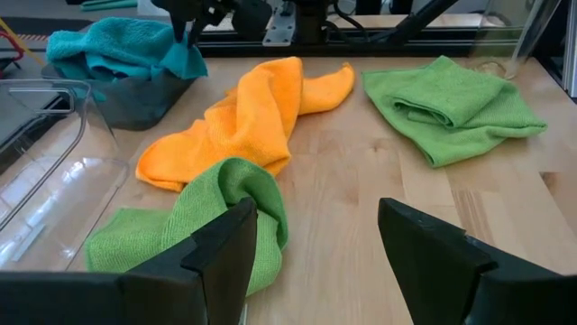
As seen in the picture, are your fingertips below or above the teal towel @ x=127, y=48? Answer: Below
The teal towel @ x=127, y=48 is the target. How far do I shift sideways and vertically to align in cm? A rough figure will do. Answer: left 23, up 7
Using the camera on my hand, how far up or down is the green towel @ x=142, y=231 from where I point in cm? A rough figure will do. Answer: down 7
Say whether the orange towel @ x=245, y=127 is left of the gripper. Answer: Yes
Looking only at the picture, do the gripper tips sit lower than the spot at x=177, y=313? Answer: No
